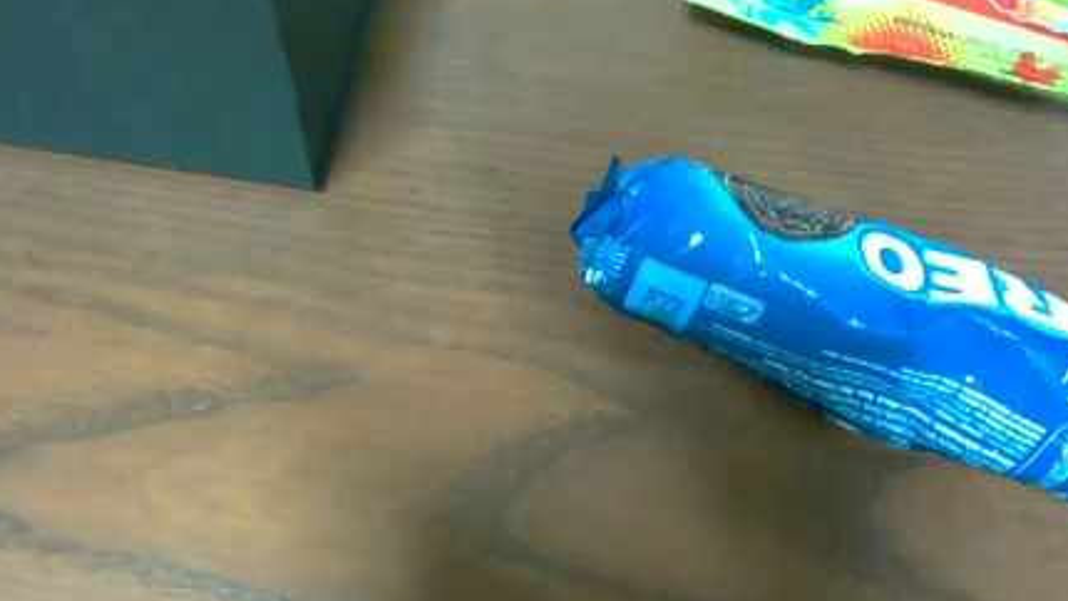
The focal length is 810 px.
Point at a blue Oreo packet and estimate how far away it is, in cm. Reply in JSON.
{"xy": [937, 334], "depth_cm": 19.1}
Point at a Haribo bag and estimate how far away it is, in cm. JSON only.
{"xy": [915, 11], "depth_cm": 25.4}
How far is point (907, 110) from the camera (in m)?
0.266
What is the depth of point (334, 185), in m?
0.245
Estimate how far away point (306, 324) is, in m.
0.227
